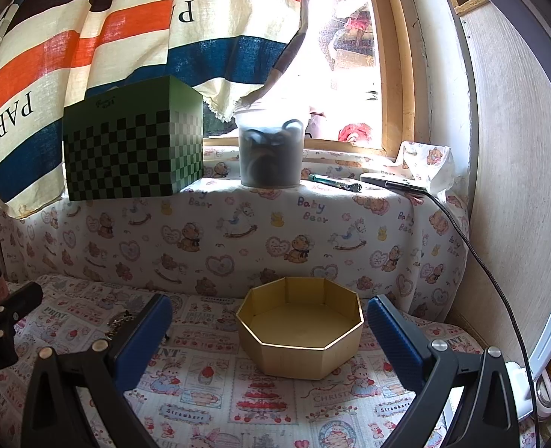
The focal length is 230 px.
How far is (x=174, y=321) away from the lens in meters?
0.235

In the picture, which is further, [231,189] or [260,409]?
[231,189]

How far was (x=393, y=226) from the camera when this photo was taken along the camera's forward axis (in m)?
0.266

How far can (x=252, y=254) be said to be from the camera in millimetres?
275

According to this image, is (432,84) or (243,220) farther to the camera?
(432,84)

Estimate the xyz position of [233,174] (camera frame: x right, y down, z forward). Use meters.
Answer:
(-0.065, -0.076, 0.347)

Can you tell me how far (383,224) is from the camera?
0.857 ft

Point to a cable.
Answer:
[502, 294]

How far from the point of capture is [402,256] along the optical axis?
281 mm

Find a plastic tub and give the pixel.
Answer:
(268,148)

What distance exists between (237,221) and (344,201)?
124 mm

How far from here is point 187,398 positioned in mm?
141

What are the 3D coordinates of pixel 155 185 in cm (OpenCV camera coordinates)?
(-13.0, -4.2, 22.3)

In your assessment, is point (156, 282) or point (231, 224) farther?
point (156, 282)

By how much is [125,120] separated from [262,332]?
277 millimetres

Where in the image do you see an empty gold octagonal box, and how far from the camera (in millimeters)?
[301, 330], 230 millimeters

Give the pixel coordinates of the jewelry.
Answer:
[122, 319]

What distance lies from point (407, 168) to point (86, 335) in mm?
547

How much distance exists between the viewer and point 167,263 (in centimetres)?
27.7

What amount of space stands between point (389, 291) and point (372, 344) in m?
0.113

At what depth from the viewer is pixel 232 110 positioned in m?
0.272
